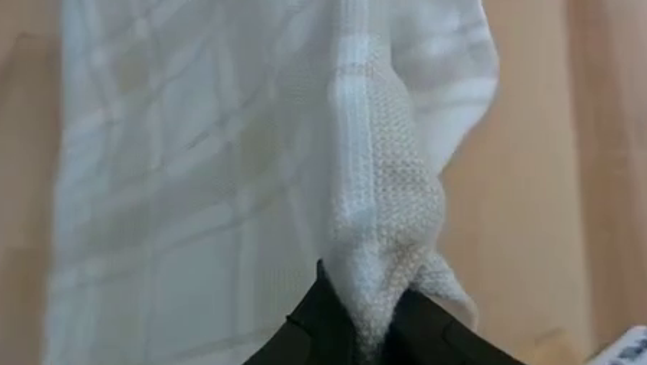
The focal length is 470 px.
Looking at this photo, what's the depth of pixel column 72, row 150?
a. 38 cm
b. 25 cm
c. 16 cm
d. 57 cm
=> b
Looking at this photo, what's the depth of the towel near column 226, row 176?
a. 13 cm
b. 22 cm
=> b
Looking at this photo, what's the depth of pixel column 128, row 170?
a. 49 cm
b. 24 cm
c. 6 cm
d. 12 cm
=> b
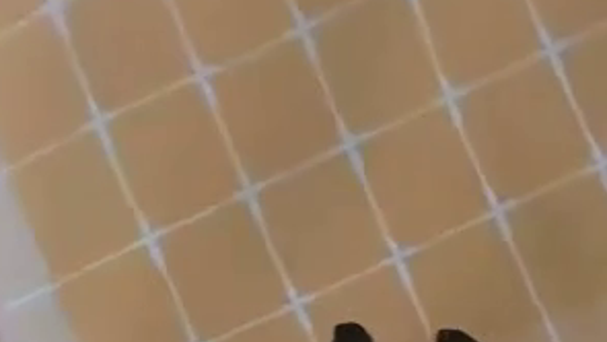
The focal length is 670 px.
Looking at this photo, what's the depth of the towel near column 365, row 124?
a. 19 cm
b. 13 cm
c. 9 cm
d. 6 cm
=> a
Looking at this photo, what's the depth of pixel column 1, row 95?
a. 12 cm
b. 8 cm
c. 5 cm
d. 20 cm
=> d
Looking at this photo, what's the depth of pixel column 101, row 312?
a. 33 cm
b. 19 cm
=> b
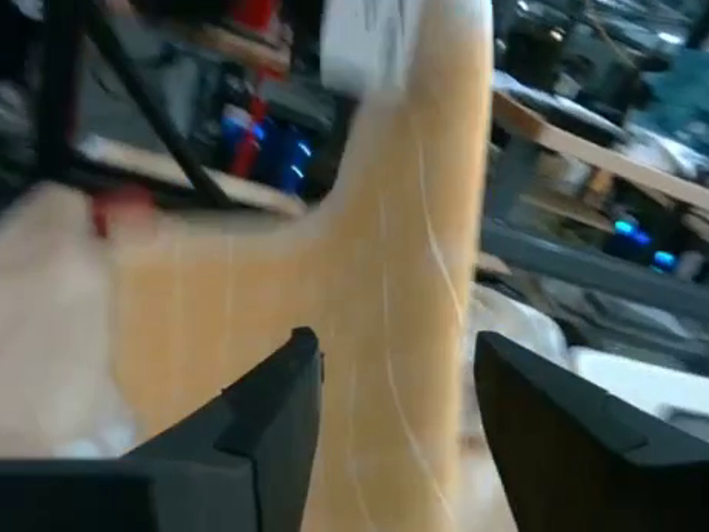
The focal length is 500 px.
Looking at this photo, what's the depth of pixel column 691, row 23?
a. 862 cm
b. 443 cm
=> b
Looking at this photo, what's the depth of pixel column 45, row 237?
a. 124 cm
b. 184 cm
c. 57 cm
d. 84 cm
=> c
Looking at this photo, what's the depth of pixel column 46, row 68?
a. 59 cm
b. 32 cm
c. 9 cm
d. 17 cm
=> a
